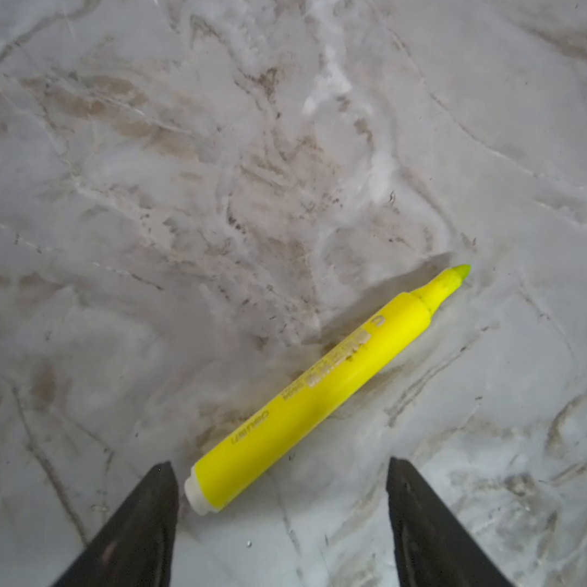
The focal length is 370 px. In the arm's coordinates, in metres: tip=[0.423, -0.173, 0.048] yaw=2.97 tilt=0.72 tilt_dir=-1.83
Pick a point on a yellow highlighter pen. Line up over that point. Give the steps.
Yellow highlighter pen: pixel (235, 463)
Where the gripper would land: (275, 466)
Error right in the picture ≈ -0.013 m
Error up in the picture ≈ 0.002 m
Picture right, in the arm's axes = (cos(yaw), sin(yaw)) = (cos(2.97), sin(2.97)) = (-0.985, 0.171)
Picture up, in the arm's axes = (-sin(yaw), cos(yaw)) = (-0.171, -0.985)
Move = error right * picture right + error up * picture up = -0.013 * (-0.985, 0.171) + 0.002 * (-0.171, -0.985) = (0.012, -0.004) m
Target = tip + move = (0.423, -0.173) + (0.012, -0.004) = (0.435, -0.177) m
Length of the move = sqrt(0.012^2 + (-0.004)^2) = 0.013 m
Already lined up (within 0.02 m)? 0.013 < 0.02, so yes
